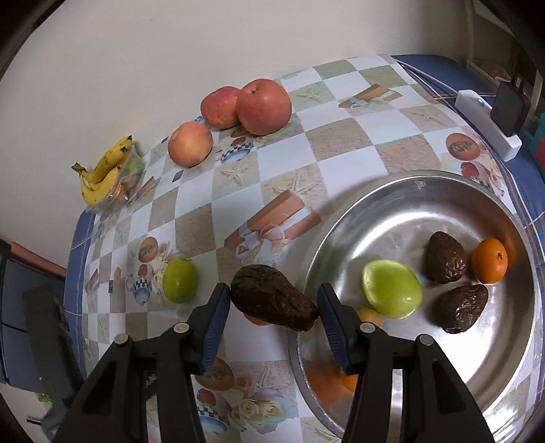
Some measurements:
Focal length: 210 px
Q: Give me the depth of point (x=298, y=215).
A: 20.3 centimetres
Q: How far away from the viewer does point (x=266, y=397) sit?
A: 14.2 centimetres
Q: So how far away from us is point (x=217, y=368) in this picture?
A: 17.1 centimetres
